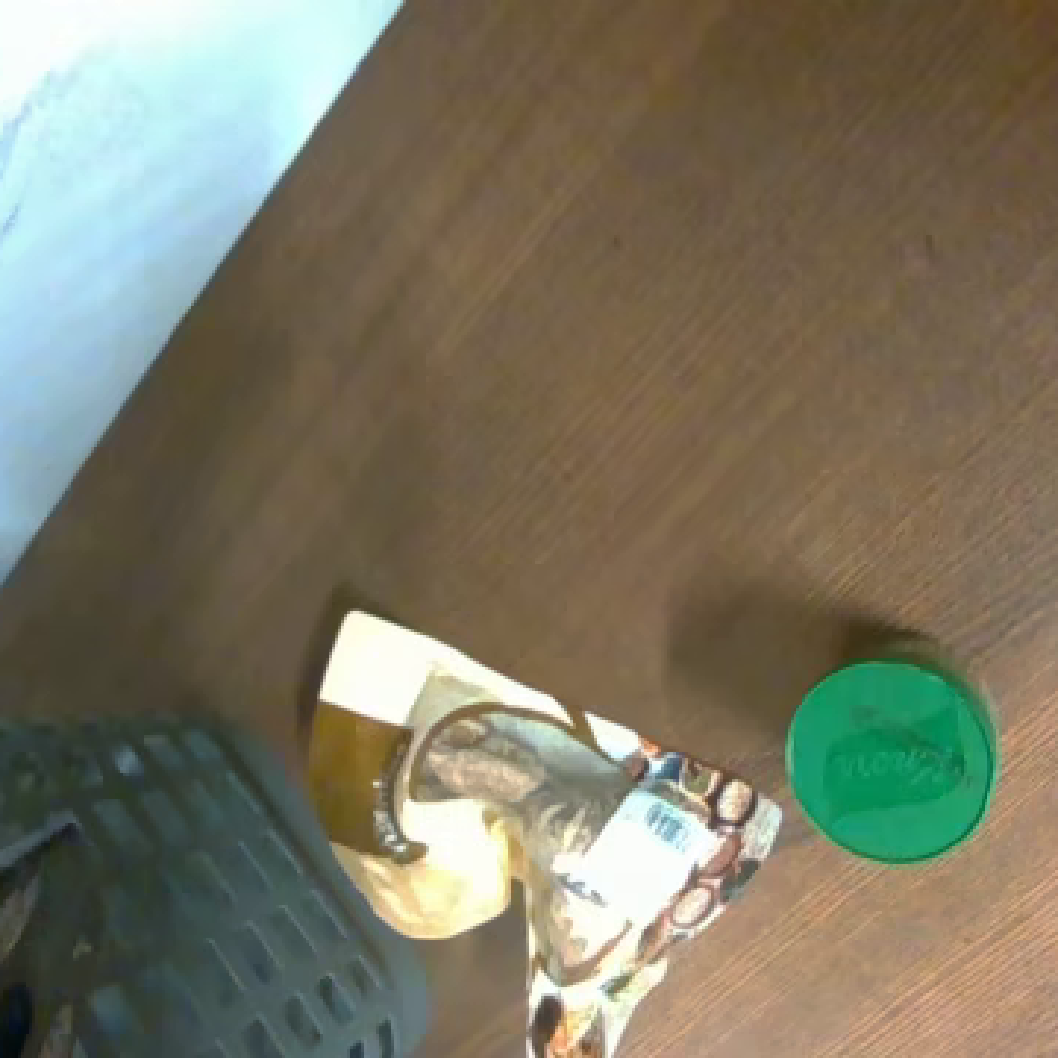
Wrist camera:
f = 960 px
> Moving the snack bag at x=480, y=789 horizontally to reach the green lid at x=891, y=747: right or left?
(A) right
(B) left
A
> Is the width of the green lid at x=891, y=747 greater than 10 cm?
(A) No
(B) Yes
A
